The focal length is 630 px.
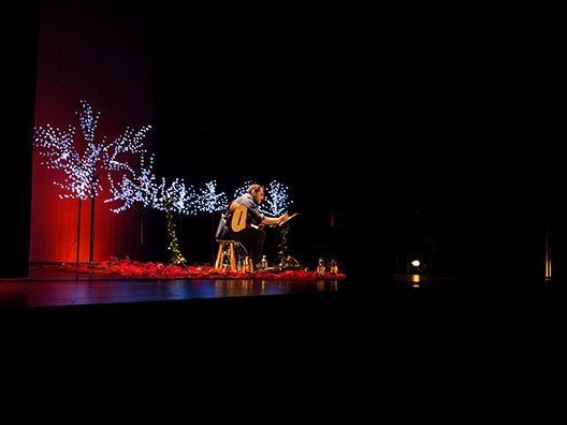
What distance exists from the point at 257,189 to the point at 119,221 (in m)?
3.40

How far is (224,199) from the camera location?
9914mm

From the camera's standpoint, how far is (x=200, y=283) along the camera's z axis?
16.7 ft

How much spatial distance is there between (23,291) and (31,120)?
87.8 inches

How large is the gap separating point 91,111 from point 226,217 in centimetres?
354

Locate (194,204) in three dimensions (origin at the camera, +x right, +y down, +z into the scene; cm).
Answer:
(-140, -13, 982)

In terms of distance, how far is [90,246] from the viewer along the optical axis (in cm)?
925

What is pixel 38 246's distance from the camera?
30.5 feet

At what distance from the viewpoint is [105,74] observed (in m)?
10.0

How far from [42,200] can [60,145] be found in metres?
0.88

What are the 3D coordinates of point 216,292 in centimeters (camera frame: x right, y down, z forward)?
(-41, 49, 381)

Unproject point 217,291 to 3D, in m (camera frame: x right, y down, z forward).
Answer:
(-0.42, 0.50, 3.94)

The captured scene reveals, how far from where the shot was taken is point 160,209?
33.5 feet

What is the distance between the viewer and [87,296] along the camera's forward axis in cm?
321

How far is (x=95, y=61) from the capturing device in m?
9.88

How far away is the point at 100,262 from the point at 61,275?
12.6ft

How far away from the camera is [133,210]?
34.0ft
